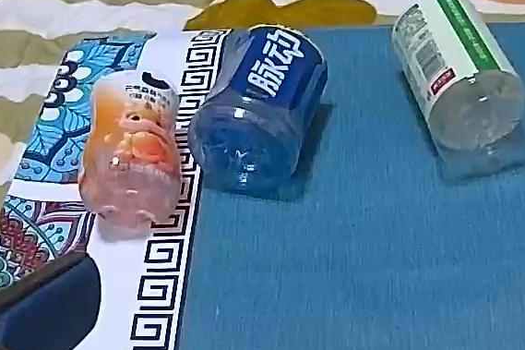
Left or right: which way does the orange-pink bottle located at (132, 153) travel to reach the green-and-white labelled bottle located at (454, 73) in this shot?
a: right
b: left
a

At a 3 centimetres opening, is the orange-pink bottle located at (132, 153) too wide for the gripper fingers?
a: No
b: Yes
b

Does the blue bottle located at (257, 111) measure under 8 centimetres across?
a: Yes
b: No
a

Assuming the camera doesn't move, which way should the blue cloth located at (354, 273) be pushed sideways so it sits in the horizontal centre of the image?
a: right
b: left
b

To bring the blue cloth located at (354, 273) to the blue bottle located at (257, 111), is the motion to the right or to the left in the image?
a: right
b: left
b

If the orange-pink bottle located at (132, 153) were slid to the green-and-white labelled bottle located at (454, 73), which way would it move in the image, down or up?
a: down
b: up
b

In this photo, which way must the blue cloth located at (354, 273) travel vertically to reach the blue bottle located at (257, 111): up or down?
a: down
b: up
b

